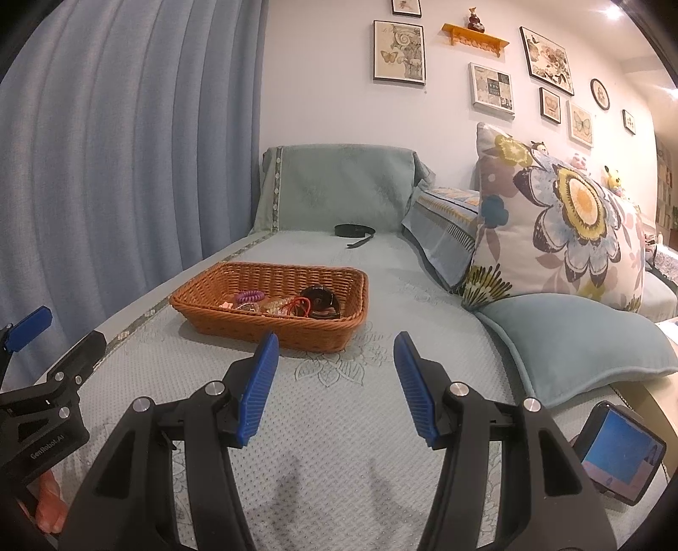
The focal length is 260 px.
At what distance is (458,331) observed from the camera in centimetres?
40.7

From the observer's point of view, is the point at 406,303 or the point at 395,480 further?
the point at 406,303

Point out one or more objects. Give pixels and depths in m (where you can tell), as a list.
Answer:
- purple spiral hair tie [249,296]
- lit screen [617,456]
- plain blue cushion [585,335]
- black strap [355,231]: 1.143 m
- orange wicker basket [237,314]: 0.307 m
- flowered pillow [564,221]

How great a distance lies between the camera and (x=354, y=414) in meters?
0.24

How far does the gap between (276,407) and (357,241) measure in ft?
2.71

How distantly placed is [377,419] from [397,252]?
2.271 ft

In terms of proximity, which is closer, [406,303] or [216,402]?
[216,402]

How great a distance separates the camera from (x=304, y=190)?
124.2cm

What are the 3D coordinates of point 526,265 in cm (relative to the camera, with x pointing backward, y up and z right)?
(-38.7, 1.8, 34.5)

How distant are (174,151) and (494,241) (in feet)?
3.04

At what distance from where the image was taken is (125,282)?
0.52 metres

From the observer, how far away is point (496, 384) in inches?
11.10

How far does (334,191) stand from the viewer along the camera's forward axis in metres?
1.23

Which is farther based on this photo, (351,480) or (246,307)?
(246,307)

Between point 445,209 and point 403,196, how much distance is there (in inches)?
18.77

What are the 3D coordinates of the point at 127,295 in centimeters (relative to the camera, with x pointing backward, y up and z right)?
(-52.7, -5.5, -56.5)

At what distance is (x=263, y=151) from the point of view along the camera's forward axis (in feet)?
4.43

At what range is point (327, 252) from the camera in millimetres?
822
